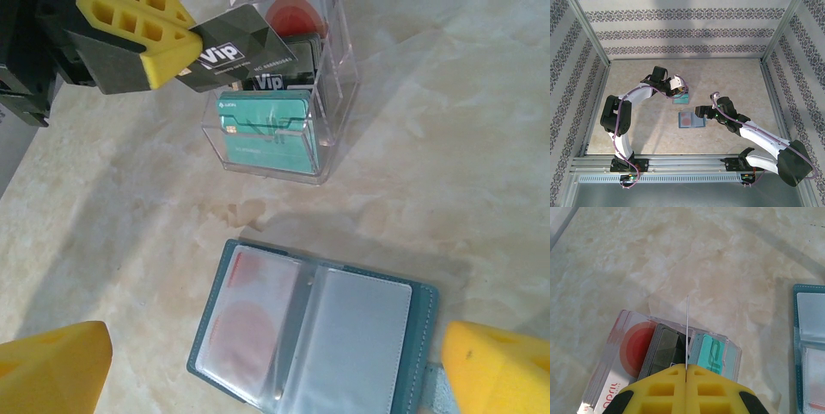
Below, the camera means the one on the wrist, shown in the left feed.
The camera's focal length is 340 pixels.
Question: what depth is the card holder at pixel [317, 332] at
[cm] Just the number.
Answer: 21.0

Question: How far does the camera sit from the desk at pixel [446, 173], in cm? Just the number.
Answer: 21.4

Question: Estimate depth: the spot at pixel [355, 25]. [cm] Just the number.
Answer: 29.8

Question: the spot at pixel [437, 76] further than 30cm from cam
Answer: no

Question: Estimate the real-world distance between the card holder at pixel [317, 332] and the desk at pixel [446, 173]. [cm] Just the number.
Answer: 13.0

